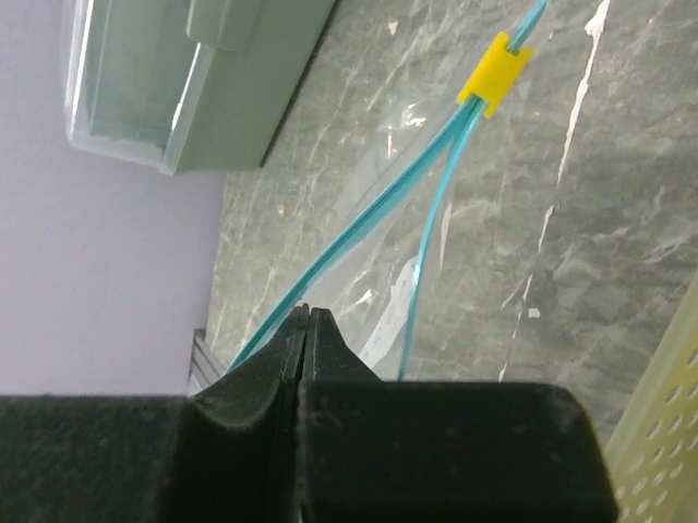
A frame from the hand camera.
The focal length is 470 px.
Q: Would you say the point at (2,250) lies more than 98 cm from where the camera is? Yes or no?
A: no
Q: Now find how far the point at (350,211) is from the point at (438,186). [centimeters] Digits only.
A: 11.4
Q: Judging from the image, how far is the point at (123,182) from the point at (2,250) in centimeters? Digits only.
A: 17.3
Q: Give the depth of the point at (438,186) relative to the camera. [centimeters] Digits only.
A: 33.5
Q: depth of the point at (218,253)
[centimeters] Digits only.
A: 69.3
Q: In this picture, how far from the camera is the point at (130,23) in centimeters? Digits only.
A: 40.1
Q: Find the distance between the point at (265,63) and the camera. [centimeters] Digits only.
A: 46.0
